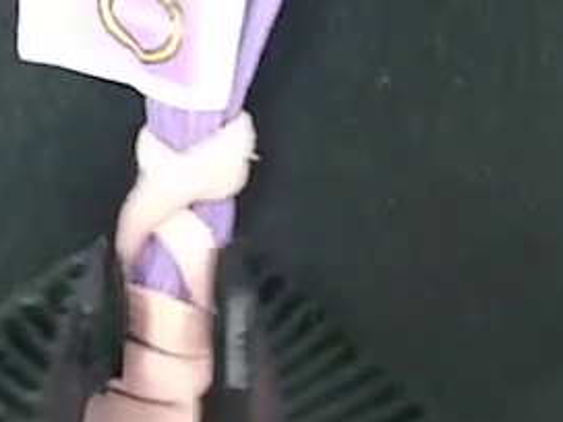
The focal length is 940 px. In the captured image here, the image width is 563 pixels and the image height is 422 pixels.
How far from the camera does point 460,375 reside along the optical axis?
0.157 meters

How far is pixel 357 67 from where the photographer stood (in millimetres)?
139

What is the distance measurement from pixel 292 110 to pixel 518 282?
0.156ft

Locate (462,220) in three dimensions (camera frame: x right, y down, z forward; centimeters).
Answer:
(2.8, 0.1, 15.0)

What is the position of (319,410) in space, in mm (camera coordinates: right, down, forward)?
(4, 21, 100)

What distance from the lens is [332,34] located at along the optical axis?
137 mm

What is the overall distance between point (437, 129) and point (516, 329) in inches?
1.45

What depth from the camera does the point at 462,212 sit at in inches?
5.87

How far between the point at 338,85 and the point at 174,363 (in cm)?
4.7

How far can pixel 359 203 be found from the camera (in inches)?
5.72

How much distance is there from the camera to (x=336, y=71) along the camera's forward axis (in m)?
0.139

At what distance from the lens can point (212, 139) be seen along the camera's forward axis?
0.383ft

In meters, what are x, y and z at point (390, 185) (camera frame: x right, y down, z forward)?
(0.017, -0.004, 0.145)

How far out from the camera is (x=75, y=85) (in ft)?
0.467

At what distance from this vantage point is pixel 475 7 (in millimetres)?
141
